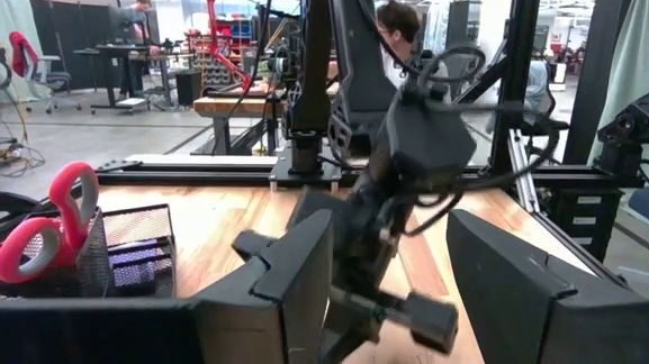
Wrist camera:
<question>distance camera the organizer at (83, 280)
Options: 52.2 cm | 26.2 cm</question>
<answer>26.2 cm</answer>
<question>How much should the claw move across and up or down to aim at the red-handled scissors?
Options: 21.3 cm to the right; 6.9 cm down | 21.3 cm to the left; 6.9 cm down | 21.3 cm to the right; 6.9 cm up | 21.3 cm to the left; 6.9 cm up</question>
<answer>21.3 cm to the left; 6.9 cm down</answer>
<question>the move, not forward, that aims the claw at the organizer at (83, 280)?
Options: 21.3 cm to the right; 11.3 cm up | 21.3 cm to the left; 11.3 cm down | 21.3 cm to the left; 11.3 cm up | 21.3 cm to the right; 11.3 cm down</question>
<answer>21.3 cm to the left; 11.3 cm down</answer>
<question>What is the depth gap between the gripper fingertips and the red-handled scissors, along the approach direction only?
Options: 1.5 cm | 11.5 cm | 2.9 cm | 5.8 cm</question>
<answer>11.5 cm</answer>
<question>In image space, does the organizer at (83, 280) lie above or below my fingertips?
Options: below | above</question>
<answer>below</answer>
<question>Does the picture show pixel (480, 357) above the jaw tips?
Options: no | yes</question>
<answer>no</answer>
